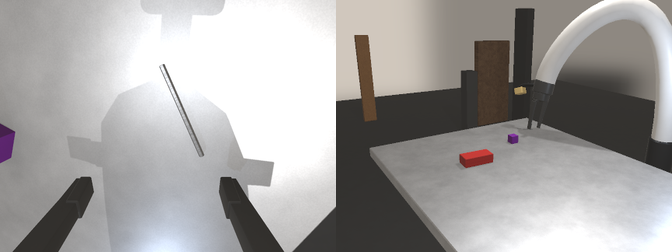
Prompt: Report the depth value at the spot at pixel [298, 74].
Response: That's 4 inches.

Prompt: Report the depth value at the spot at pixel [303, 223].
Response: That's 5 inches.

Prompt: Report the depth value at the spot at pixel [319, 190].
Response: That's 5 inches.

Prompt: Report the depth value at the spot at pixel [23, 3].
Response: That's 5 inches.

